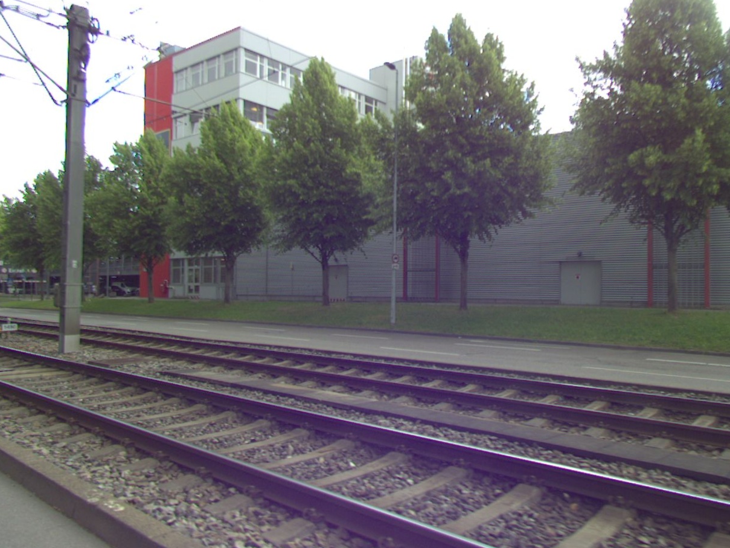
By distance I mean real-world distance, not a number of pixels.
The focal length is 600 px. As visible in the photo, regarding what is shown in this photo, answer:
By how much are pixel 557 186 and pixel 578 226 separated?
4.89 meters

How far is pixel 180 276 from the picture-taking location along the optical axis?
5659 cm

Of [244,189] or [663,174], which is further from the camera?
[244,189]

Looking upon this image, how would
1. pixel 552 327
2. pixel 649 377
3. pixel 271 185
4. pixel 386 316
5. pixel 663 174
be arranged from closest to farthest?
1. pixel 649 377
2. pixel 663 174
3. pixel 552 327
4. pixel 386 316
5. pixel 271 185

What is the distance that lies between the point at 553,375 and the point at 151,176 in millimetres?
40754

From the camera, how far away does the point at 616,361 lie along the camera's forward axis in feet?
44.3

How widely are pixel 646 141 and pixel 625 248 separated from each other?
887cm

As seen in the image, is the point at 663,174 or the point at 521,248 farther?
the point at 521,248

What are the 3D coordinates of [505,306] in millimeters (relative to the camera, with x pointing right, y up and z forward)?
(7495, -1668, 31458)

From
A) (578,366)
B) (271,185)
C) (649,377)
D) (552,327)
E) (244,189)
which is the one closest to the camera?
(649,377)

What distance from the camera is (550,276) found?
1240 inches

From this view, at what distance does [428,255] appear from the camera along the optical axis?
37.0m

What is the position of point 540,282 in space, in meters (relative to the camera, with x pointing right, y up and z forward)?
(9.54, -0.44, 31.89)

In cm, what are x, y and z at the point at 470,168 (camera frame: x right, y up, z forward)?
(426, 412, 2391)

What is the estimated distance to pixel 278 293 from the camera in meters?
44.5

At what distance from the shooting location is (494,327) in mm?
22702

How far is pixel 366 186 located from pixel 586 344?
12.7 metres

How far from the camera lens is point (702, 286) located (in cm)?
2631

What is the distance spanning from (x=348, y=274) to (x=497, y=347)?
24777 millimetres

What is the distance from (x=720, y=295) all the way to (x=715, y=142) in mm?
9205

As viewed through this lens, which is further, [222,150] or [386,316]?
[222,150]

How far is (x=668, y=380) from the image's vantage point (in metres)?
10.0

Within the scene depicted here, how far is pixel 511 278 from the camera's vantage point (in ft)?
109
